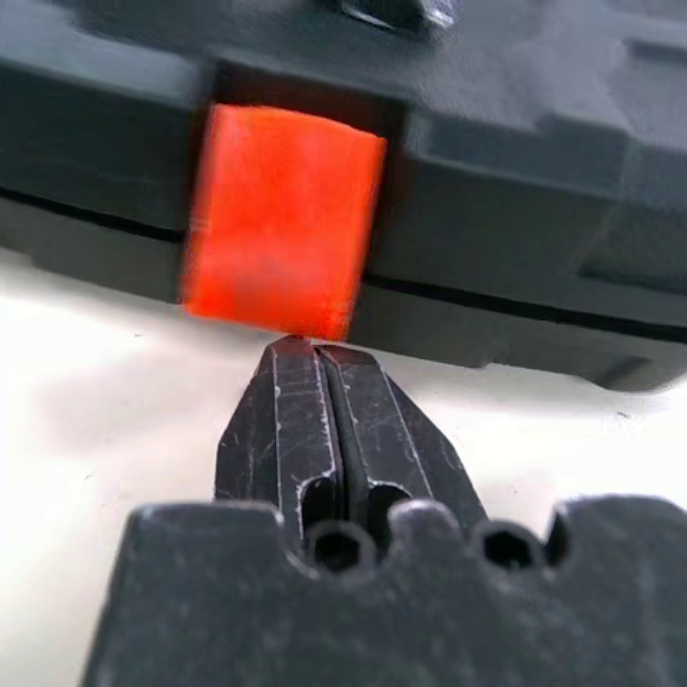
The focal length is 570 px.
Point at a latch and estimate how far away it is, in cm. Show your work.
Position in the image: (284, 223)
Endpoints: (260, 328), (300, 111)
Size in the image = √((300 - 260)² + (328 - 111)²) = 221 px
Real size ≈ 3.7 cm
Depth = focal length × real size / size in the image = 570 × 3.7 / 221 = 9.5 cm
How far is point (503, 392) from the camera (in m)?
0.130
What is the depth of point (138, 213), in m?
0.101
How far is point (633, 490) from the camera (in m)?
0.119
